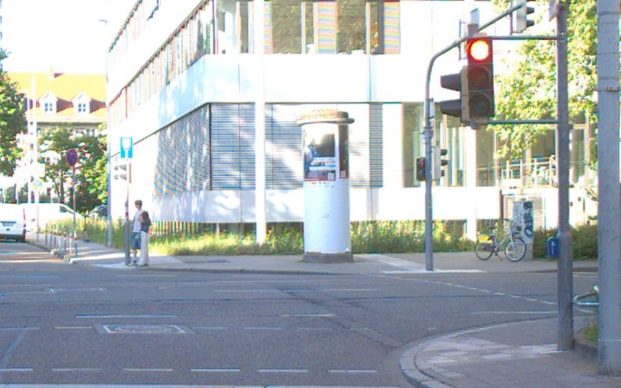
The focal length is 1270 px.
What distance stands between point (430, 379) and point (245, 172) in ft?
116

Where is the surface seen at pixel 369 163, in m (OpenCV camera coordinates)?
(2.21, -1.09, 48.47)

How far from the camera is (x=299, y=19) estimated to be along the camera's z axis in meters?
52.8

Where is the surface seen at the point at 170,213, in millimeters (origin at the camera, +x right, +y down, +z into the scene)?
(-6468, 843, 58073)

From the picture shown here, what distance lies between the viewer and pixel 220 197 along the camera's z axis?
4693cm

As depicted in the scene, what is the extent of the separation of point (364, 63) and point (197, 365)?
36.0 meters

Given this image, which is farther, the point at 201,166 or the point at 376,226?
the point at 201,166

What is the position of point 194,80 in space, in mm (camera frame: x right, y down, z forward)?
(-4570, -4274, 49703)

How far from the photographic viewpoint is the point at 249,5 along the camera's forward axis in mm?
47606

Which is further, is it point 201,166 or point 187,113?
point 187,113

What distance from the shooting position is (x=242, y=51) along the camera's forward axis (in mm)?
47446

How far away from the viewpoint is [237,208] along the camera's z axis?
47090mm

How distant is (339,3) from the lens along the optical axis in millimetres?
53143

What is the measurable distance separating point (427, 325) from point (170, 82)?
4315 cm

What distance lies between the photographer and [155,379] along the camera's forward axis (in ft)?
38.5

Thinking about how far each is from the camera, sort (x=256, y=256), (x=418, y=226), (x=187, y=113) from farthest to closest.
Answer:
(x=187, y=113)
(x=418, y=226)
(x=256, y=256)

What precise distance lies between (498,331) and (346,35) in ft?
126

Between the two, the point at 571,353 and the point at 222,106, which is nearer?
the point at 571,353

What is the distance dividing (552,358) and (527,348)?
3.85ft

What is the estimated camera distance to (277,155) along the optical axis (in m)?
47.6

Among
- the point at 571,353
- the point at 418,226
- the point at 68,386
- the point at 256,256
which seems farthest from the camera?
the point at 418,226

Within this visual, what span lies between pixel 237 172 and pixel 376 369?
34.6 meters

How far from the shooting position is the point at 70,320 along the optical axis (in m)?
17.5
